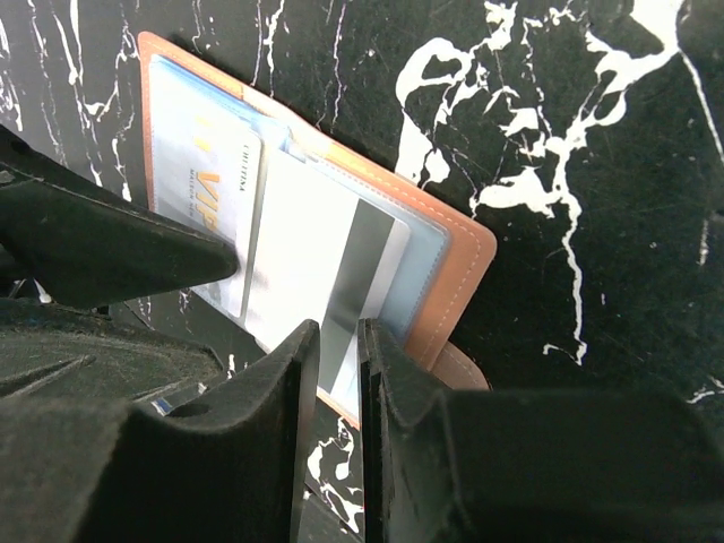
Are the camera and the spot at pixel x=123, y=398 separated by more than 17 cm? No
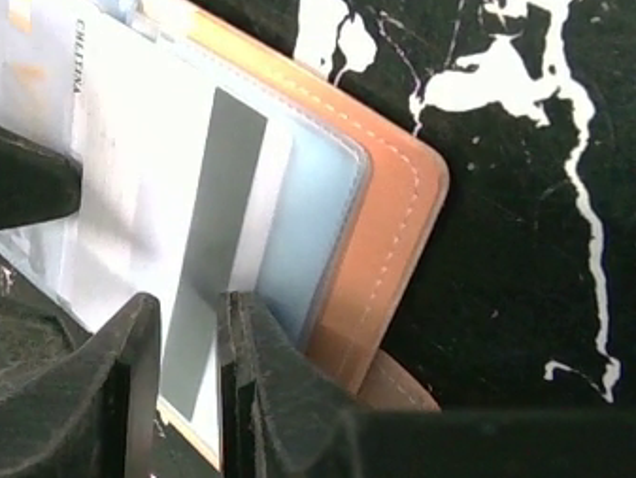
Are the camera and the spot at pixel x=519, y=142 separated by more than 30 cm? No
